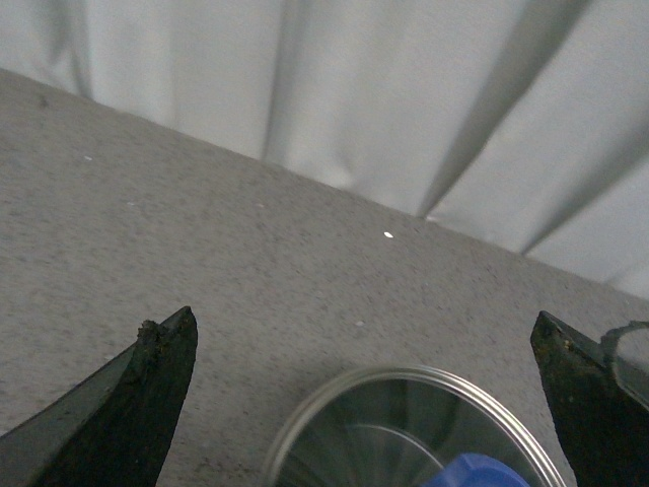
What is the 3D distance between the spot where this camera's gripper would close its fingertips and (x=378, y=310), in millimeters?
268

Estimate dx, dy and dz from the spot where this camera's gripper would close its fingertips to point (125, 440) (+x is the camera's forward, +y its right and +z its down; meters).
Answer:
(-0.031, -0.045, 0.015)

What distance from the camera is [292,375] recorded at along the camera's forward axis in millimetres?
306

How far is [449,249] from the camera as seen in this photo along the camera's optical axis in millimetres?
438

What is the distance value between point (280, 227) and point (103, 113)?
0.791 feet

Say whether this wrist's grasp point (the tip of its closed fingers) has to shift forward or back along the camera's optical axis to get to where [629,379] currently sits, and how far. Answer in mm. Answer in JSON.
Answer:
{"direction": "back", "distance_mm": 28}

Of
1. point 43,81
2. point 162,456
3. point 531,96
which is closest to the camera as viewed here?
point 162,456

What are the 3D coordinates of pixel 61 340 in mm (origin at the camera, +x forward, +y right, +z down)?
(282, -184, 63)

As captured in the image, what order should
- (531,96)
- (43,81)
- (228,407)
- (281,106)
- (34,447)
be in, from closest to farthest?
(34,447) → (228,407) → (531,96) → (281,106) → (43,81)

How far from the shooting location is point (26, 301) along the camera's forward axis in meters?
0.29

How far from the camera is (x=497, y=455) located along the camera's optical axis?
0.24m

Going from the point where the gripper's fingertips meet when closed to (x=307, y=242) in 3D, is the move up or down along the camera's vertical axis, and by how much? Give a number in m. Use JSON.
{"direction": "up", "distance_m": 0.025}

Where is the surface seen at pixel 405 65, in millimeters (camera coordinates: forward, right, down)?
(332, 67, -152)

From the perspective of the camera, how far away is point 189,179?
409 millimetres

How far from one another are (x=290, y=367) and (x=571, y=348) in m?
0.25

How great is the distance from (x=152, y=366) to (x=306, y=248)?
314 millimetres

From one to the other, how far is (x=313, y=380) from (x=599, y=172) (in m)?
0.33

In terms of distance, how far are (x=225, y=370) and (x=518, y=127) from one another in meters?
0.30

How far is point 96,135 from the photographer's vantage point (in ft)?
1.37

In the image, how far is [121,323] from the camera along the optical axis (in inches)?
11.79

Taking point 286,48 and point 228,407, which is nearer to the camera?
point 228,407

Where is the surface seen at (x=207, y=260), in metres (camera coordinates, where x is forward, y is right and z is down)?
(0.354, -0.102, 0.009)

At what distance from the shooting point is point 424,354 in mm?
347

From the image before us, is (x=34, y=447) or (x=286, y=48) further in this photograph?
(x=286, y=48)

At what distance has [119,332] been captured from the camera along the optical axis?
11.61 inches

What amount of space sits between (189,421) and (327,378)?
0.10m

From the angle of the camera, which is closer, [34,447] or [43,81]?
[34,447]
